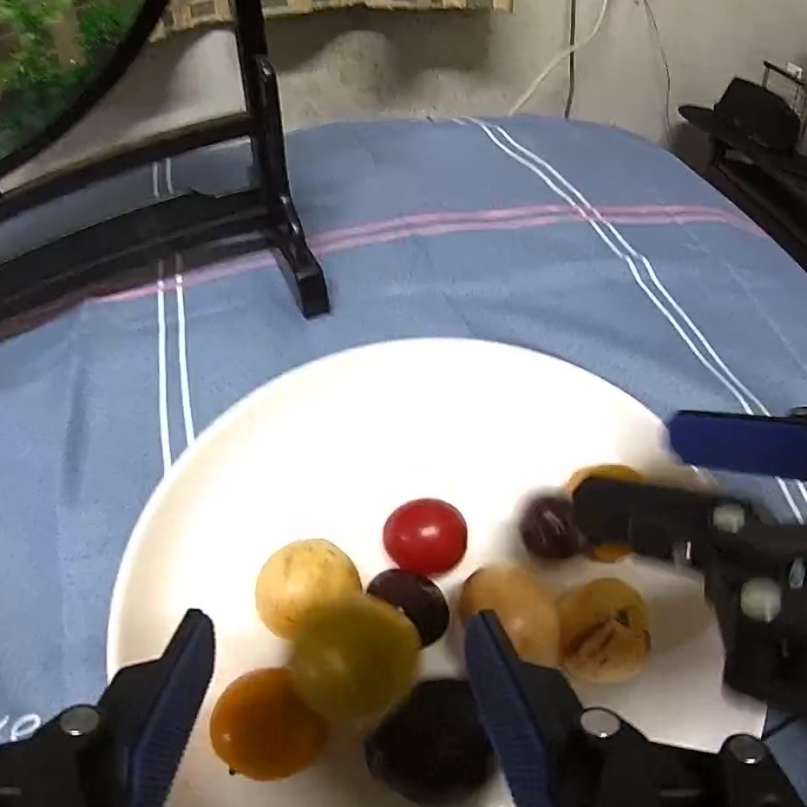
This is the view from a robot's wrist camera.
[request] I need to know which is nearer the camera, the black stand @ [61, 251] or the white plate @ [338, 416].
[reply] the white plate
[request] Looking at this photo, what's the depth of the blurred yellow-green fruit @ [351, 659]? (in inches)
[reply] 5.3 inches
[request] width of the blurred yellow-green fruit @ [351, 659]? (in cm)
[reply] 3.8 centimetres
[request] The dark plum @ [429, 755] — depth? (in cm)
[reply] 15.0 centimetres
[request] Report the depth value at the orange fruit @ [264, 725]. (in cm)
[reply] 15.1 centimetres
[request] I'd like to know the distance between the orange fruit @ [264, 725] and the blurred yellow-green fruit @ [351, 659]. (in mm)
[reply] 41 millimetres
